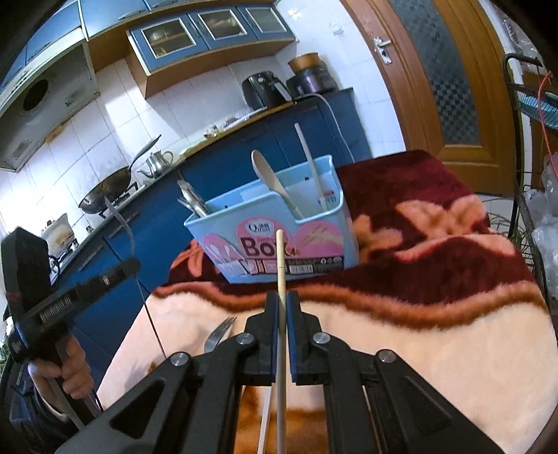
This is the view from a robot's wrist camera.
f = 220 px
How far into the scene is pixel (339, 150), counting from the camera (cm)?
Pixel (339, 150) sits about 119.8 cm away.
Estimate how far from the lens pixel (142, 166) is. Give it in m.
Estimated at 0.994 m.
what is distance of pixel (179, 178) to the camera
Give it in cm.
About 72.3 cm.
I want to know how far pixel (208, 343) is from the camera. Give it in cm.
Its depth is about 20.8 cm.
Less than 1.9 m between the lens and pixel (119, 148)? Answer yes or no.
yes
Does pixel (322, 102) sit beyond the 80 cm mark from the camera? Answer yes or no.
yes
